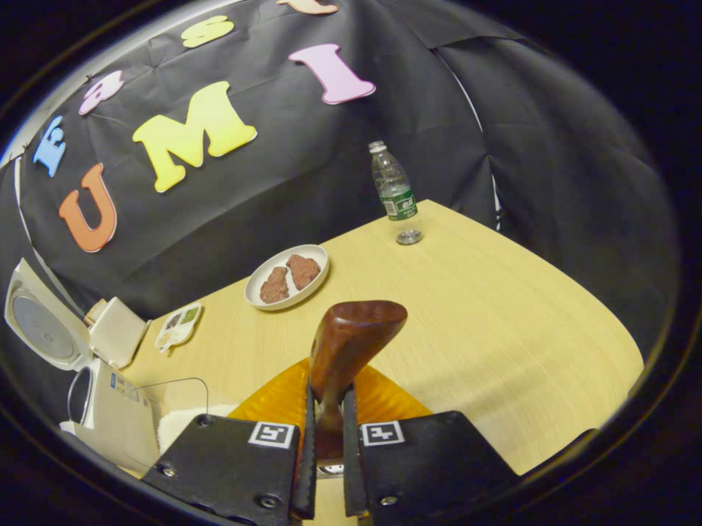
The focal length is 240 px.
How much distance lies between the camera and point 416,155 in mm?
643

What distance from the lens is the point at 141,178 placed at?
0.458m

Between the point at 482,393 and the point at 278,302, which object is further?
the point at 278,302

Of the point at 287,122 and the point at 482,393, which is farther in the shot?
the point at 287,122

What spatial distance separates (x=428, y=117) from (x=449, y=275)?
61.7 cm

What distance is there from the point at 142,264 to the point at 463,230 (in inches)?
36.20

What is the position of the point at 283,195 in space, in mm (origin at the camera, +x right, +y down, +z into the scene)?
(-184, -216, 611)

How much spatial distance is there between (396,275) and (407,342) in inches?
5.83

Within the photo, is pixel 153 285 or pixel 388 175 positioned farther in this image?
pixel 153 285

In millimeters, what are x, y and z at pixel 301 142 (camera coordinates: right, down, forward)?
(-126, -380, 557)

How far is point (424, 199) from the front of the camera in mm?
714

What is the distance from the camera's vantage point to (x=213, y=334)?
1.358 ft

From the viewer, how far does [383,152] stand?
359 millimetres

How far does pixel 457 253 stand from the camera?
0.373m

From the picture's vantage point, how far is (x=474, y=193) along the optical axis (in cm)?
74.5

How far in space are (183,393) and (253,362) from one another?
0.583 ft

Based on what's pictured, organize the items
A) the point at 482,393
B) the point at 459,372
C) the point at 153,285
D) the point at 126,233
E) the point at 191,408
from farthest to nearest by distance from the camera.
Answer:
the point at 153,285 > the point at 126,233 > the point at 191,408 > the point at 459,372 > the point at 482,393

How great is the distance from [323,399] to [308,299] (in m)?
0.326

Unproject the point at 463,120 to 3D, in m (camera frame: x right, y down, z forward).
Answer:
(0.415, -0.566, 0.606)

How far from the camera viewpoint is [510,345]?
0.204 m

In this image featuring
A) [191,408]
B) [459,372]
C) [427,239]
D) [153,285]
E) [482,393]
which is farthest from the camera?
[153,285]

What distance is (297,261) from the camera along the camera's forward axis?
1.700ft

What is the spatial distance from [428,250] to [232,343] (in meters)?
0.410
